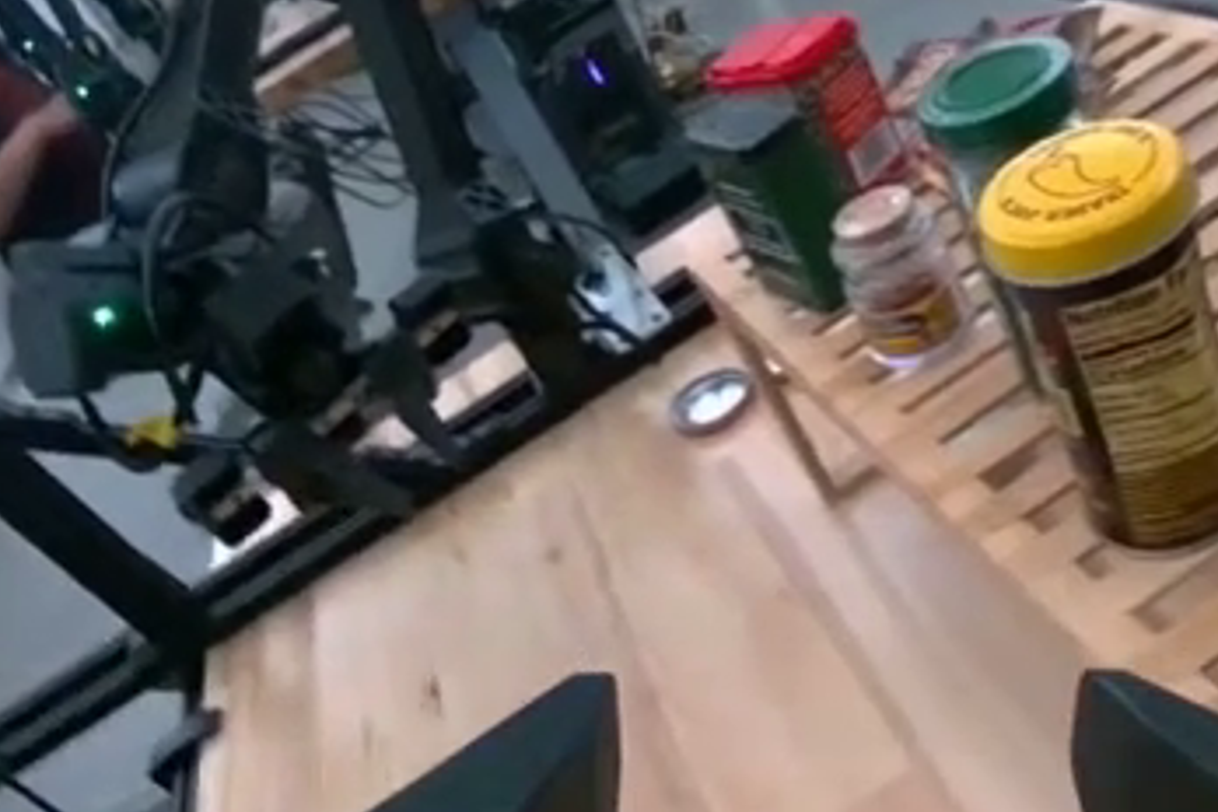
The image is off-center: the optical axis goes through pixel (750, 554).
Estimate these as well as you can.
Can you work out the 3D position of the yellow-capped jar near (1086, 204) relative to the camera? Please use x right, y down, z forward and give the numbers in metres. 0.079, -0.078, 0.257
